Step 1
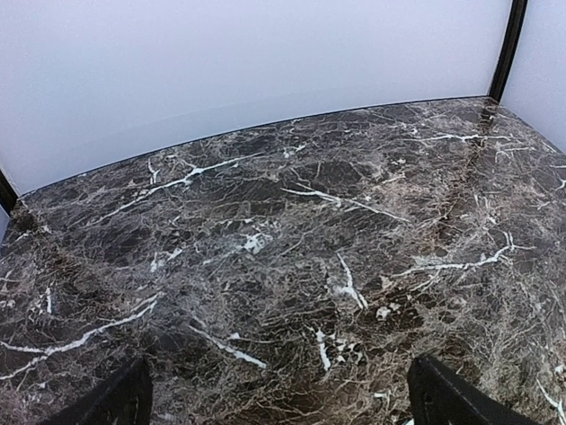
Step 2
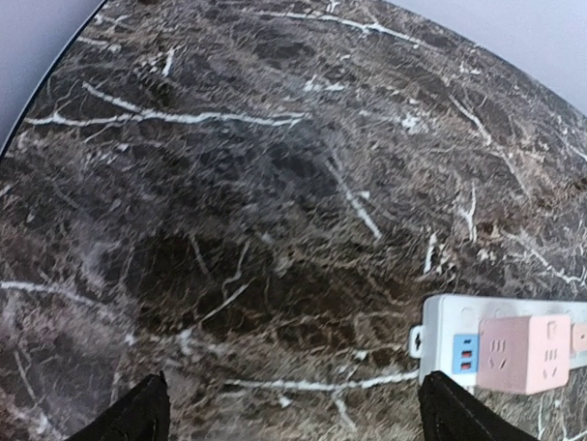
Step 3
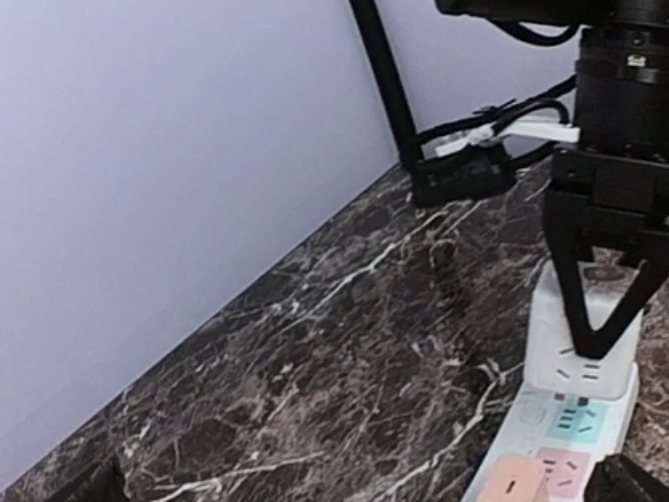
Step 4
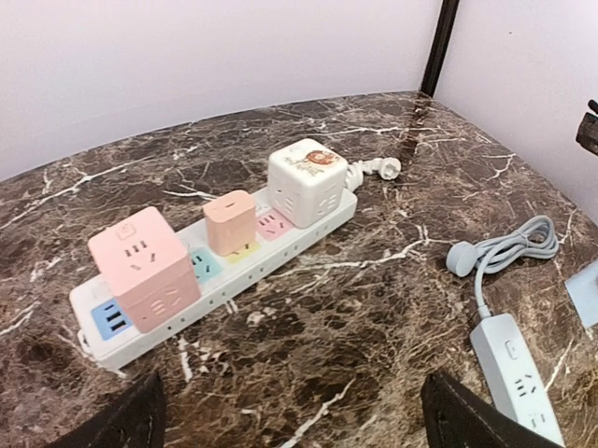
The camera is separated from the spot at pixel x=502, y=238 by thirty-three centimetres.
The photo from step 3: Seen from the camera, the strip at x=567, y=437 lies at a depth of thirty-one centimetres.
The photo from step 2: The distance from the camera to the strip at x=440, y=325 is twenty-four centimetres.
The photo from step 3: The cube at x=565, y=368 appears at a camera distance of twenty-six centimetres.
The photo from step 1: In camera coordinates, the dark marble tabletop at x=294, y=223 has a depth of thirty-seven centimetres.
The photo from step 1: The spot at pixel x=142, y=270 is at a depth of thirty-two centimetres.
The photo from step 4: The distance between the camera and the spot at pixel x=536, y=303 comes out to twenty-nine centimetres.
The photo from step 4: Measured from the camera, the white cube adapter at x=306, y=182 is twenty-six centimetres away.
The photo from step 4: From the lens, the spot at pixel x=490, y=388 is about twenty-two centimetres away.
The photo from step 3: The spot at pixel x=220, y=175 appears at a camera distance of sixty-nine centimetres.
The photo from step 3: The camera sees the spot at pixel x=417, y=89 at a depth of eighty-nine centimetres.
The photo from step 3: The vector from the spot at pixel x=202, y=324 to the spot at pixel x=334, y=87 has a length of forty-one centimetres.
